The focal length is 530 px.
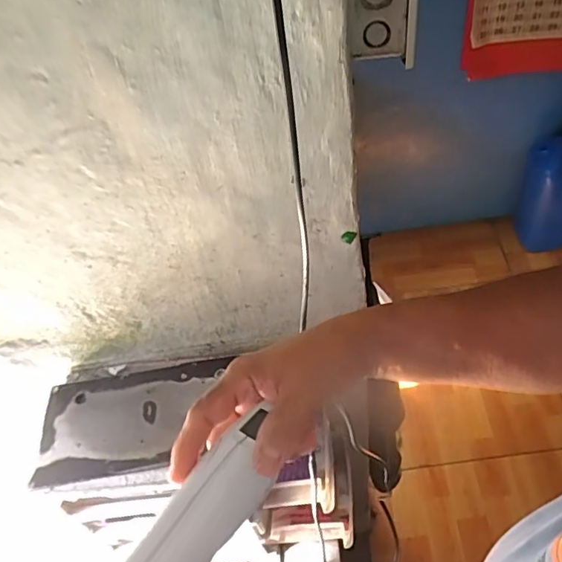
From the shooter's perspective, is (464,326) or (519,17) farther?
(519,17)

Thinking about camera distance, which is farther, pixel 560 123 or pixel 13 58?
pixel 560 123

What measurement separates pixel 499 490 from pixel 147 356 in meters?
1.086

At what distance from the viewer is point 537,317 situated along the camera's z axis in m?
0.359

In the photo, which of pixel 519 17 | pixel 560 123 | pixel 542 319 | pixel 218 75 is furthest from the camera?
pixel 560 123

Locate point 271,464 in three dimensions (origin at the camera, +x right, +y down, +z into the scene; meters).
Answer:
(-0.004, 0.110, 0.317)

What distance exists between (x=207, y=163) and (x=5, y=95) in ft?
0.464

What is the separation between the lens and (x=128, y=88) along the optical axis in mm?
402

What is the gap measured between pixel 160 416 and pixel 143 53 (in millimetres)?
367

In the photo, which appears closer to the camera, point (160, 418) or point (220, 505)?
point (220, 505)

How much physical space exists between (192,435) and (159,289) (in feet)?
0.835

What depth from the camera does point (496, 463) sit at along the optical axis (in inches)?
52.86

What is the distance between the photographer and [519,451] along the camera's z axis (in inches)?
54.95

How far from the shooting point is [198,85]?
402 millimetres

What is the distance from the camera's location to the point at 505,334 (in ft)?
1.181

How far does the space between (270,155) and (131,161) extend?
0.109 metres

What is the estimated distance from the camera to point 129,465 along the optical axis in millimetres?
555

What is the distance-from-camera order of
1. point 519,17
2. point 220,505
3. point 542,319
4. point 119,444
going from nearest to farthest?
point 220,505, point 542,319, point 119,444, point 519,17

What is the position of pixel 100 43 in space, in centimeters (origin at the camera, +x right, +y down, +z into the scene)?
(-11.7, -15.8, 38.0)

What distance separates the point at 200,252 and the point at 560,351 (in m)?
0.336

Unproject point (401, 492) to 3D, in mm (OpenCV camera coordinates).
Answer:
(320, 562, 1361)

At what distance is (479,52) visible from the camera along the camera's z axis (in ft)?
4.788

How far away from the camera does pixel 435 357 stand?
0.371 m
